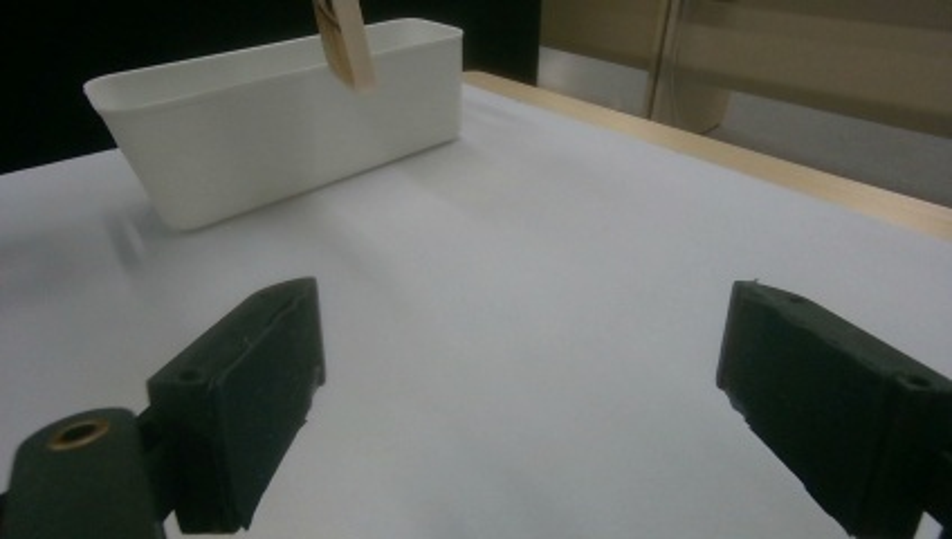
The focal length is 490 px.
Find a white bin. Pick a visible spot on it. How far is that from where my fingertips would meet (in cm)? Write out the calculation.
Where the fingertips would meet: pixel (513, 297), depth ≈ 11.2 cm
White bin: pixel (279, 115), depth ≈ 34.8 cm
Ahead = object depth - fingertip depth = 34.8 - 11.2 = 23.6 cm
Right of the fingertips ≈ -14.9 cm
Down from the fingertips ≈ -11.6 cm
Distance = sqrt(ahead^2 + right^2 + down^2) = sqrt(23.6^2 + (-14.9)^2 + (-11.6)^2) = 30.2 cm
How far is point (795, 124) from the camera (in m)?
2.168
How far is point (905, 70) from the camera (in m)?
1.253
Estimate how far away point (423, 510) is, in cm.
18.9
